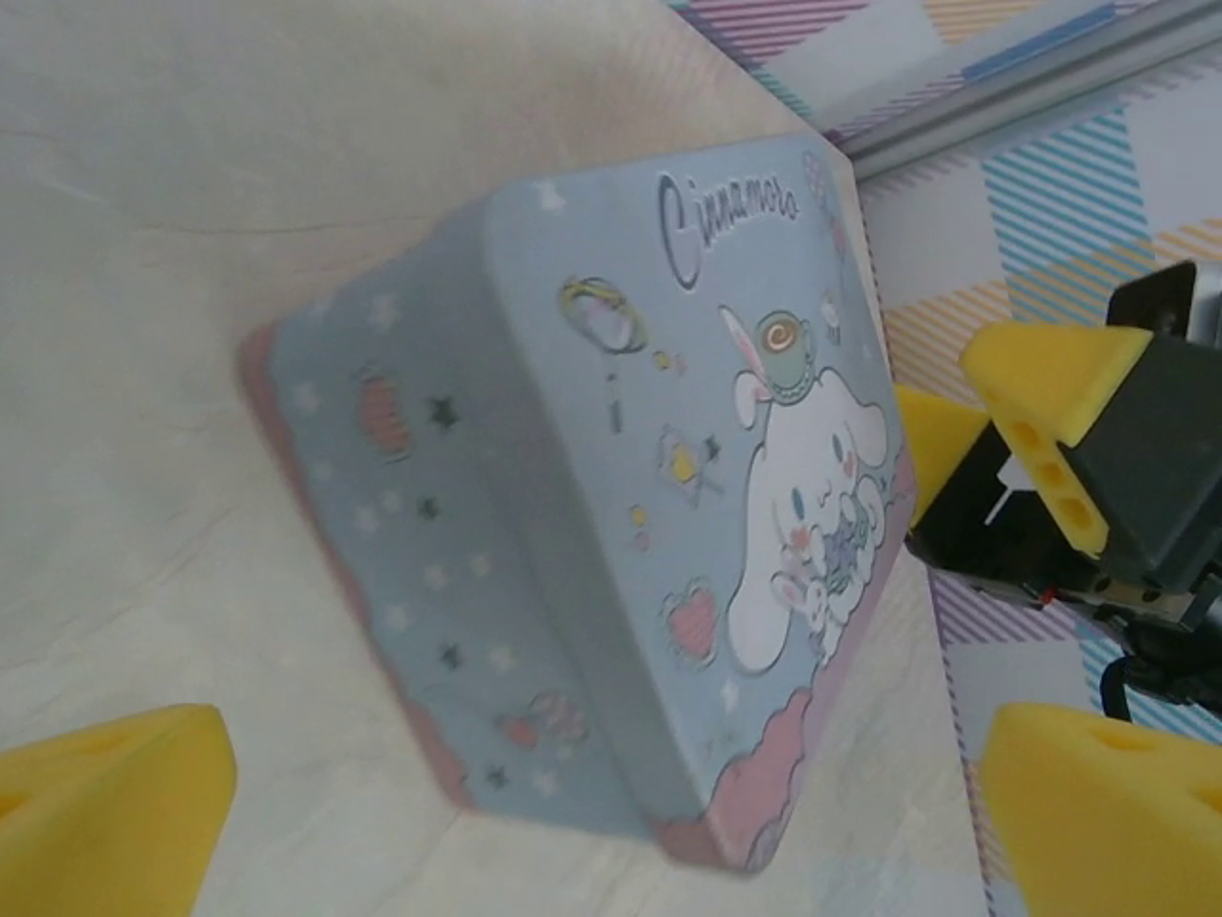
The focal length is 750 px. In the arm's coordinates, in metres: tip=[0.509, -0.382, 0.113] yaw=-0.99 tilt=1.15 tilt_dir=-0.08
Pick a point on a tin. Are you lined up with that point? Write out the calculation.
Tin: at (631, 497)
Where the gripper would land, going straight down: (246, 743)
Error right in the picture: about 0.016 m
Error up in the picture: about 0.037 m
Picture right, in the arm's axes = (cos(yaw), sin(yaw)) = (cos(-0.99), sin(-0.99)) = (0.549, -0.836)
Picture up, in the arm's axes = (-sin(yaw), cos(yaw)) = (0.836, 0.549)
Move = error right * picture right + error up * picture up = 0.016 * (0.549, -0.836) + 0.037 * (0.836, 0.549) = (0.040, 0.007) m
Target = tip + move = (0.509, -0.382) + (0.040, 0.007) = (0.549, -0.375) m
Length of the move = sqrt(0.040^2 + 0.007^2) = 0.041 m
Lined up (within 0.02 m)? 0.041 >= 0.02, so no
